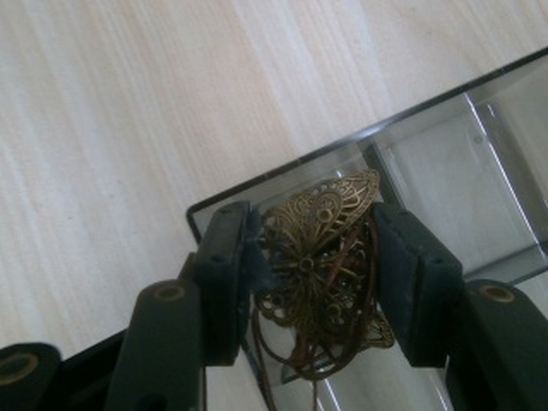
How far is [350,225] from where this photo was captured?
0.321ft

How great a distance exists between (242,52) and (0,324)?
152mm

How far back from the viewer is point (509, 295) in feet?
0.217

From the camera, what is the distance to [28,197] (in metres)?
0.155

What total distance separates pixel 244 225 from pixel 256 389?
91 millimetres

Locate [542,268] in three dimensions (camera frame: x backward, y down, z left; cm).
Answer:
(-14.6, 2.5, -10.6)

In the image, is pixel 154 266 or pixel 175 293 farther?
pixel 154 266

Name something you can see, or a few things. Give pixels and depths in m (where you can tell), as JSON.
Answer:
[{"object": "little clear dividers", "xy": [545, 249]}, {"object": "brown metal ornament", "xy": [324, 257], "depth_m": 0.098}]

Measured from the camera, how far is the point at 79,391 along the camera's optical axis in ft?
0.197

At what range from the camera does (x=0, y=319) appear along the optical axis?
155 millimetres

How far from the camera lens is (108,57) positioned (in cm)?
15.5

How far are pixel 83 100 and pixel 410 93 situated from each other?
13.5cm

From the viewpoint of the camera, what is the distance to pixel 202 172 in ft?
0.501

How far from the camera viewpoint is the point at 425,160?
150mm

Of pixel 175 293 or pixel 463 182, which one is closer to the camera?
pixel 175 293

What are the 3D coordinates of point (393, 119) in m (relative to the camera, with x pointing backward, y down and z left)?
(-0.150, -0.035, -0.048)

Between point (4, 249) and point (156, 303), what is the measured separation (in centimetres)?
13.0
